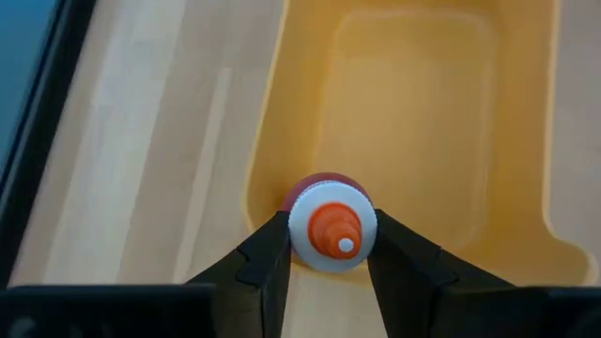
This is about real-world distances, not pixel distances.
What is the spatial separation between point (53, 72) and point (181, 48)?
4.87 inches

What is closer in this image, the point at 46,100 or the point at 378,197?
the point at 378,197

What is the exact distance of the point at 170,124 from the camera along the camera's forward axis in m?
0.256

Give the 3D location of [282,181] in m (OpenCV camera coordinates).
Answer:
(-0.013, 0.005, 0.190)

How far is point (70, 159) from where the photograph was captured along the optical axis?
0.880ft

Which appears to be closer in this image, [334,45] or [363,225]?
[363,225]

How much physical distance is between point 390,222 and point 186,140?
0.204 m

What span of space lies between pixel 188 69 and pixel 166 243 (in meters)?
0.148

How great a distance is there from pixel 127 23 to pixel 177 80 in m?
0.088

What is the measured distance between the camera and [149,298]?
1.40 inches

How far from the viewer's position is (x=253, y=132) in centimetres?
23.9

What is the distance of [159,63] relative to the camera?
27.1 centimetres

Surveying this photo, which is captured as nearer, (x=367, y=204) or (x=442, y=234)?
(x=367, y=204)

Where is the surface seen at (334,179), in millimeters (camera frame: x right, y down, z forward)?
(10, 2, 95)

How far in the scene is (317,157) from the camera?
0.224 metres

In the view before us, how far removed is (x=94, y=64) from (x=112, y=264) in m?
0.187

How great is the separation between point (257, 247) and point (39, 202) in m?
0.291

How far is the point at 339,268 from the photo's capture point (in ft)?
0.294

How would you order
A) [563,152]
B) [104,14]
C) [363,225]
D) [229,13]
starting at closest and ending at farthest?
[363,225] < [563,152] < [229,13] < [104,14]

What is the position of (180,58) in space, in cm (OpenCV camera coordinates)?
(-10.9, -10.1, 26.8)

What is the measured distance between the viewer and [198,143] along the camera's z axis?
24.7cm

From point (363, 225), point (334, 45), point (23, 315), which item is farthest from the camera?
point (334, 45)

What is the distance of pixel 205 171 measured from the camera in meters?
0.241
